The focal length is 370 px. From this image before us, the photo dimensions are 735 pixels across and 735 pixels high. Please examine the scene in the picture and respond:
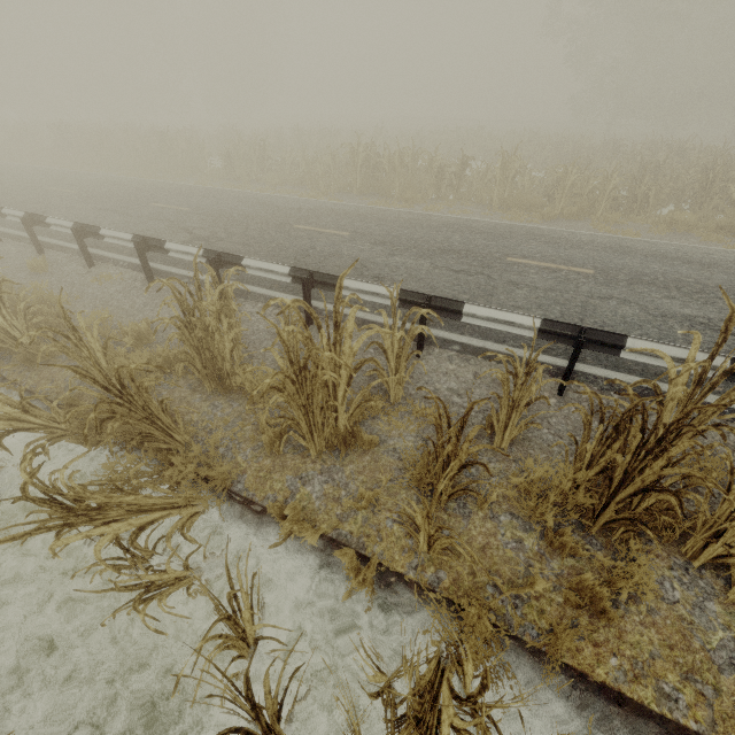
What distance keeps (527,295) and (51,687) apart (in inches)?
312

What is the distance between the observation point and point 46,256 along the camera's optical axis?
9.12 metres

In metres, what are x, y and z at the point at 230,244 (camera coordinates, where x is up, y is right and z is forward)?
(3.10, -3.45, 9.23)

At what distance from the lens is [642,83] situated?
30297 millimetres

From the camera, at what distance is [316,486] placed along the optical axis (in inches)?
152

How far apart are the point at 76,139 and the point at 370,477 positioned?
94.0 ft

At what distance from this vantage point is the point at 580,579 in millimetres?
2926

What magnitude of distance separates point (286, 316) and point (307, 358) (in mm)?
1576

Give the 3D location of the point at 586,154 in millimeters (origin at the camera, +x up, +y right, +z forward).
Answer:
(11096, 11395, 19141)

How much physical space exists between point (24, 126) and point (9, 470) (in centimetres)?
3120

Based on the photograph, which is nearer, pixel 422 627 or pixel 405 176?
pixel 422 627

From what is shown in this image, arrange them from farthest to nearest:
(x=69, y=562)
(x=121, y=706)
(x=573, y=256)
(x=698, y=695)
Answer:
(x=573, y=256), (x=69, y=562), (x=121, y=706), (x=698, y=695)

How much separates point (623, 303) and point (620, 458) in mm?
4985

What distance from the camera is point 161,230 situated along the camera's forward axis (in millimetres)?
10156

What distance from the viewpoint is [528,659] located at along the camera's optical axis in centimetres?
286

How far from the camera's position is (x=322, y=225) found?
10445 mm

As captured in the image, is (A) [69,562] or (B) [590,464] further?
(A) [69,562]

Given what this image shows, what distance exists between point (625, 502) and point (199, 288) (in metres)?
5.03

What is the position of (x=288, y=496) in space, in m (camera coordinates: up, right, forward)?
(-1.35, -0.82, 3.84)

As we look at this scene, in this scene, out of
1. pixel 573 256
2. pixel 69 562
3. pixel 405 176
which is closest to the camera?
pixel 69 562

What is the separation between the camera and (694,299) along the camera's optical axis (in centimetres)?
673

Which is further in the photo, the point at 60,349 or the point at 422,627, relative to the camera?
the point at 60,349
